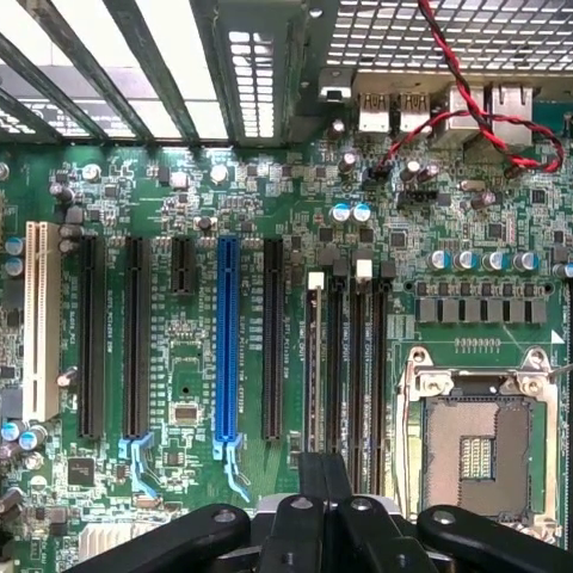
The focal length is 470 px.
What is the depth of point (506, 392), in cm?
21.9
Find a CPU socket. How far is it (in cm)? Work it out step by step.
Pixel: (476, 448)
Edges: (424, 456), (527, 460)
Size in the image = √((527 - 424)² + (460 - 456)²) = 103 px
True size ≈ 4.9 cm
Distance = focal length × true size / size in the image = 470 × 4.9 / 103 = 22.4 cm
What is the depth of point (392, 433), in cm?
21.7
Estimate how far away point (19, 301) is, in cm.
21.0
